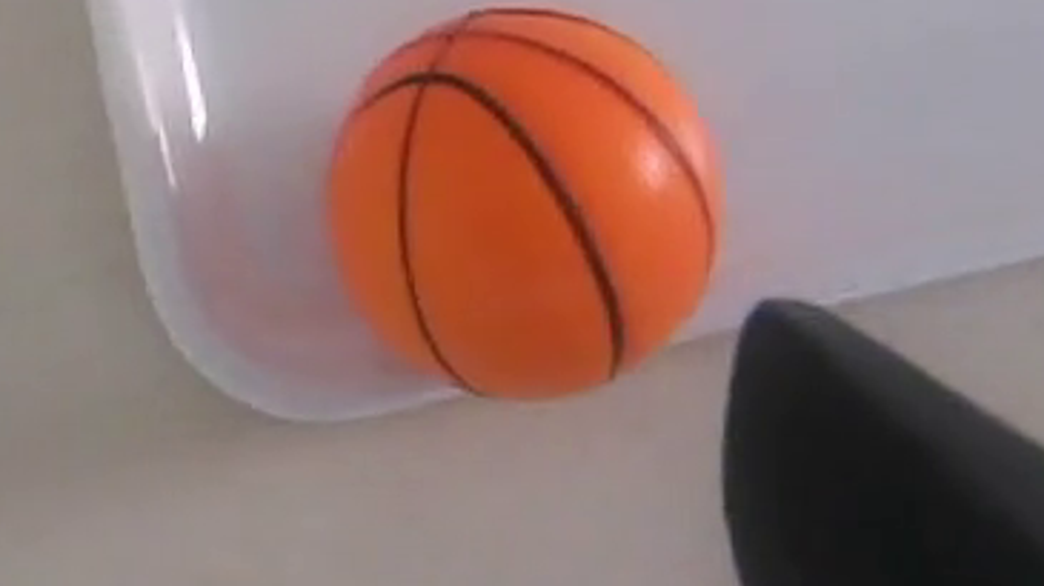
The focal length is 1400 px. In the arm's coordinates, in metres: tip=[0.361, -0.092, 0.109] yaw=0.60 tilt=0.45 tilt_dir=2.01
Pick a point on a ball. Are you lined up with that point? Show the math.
Ball: pixel (524, 175)
Going straight down, the gripper lands at: (280, 343)
Error right in the picture ≈ 0.029 m
Error up in the picture ≈ 0.027 m
Picture right, in the arm's axes = (cos(yaw), sin(yaw)) = (cos(0.60), sin(0.60)) = (0.825, 0.565)
Picture up, in the arm's axes = (-sin(yaw), cos(yaw)) = (-0.565, 0.825)
Move = error right × picture right + error up × picture up = 0.029 × (0.825, 0.565) + 0.027 × (-0.565, 0.825) = (0.009, 0.039) m
Goal = tip + move = (0.361, -0.092) + (0.009, 0.039) = (0.370, -0.053) m
Length of the move = √(0.009² + 0.039²) = 0.040 m
Lined up (within 0.02 m)? 0.040 ≥ 0.02, so no
